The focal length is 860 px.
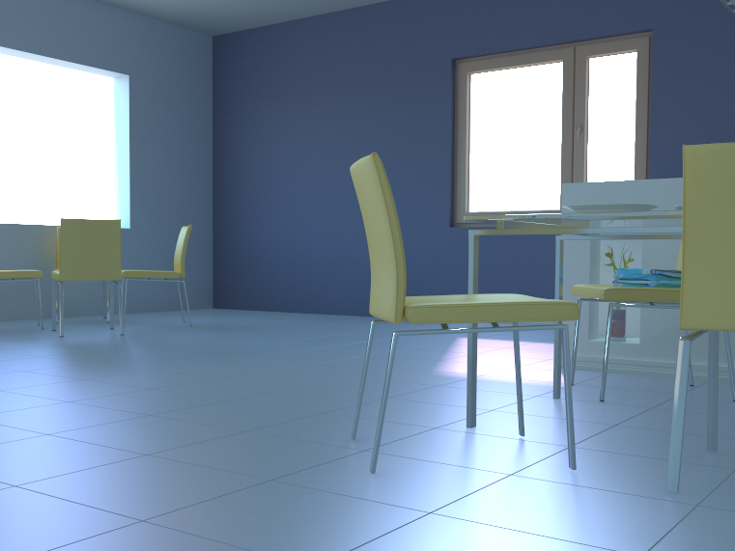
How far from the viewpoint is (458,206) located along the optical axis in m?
6.53

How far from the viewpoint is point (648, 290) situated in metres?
2.86

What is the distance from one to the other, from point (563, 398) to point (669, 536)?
1474 mm

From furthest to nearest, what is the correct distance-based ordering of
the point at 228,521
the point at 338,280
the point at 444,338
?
the point at 338,280 → the point at 444,338 → the point at 228,521

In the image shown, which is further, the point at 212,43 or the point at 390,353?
the point at 212,43

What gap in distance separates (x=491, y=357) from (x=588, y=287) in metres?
1.16

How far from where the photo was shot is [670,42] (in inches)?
221

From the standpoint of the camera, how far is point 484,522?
60.2 inches

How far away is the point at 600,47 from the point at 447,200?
4.95ft

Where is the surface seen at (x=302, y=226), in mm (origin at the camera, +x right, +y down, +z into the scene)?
(-554, -420, 7319)

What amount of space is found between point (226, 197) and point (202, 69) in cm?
117

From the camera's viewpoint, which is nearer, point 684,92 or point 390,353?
point 390,353

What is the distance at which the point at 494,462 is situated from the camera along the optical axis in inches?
78.2

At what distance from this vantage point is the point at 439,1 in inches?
258

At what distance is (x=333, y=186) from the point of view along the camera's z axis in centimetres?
713

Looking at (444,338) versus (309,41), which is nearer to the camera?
(444,338)

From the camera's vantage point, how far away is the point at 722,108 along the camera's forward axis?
544cm

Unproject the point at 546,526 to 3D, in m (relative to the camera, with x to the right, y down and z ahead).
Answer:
(0.32, 0.44, 1.51)

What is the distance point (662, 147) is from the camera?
18.5 ft

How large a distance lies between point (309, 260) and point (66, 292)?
6.54 feet

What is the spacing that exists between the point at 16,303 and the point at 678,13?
4980mm

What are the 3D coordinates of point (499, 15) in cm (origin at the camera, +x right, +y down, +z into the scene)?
(95, -187, 628)

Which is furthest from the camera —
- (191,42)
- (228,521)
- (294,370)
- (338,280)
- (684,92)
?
(191,42)
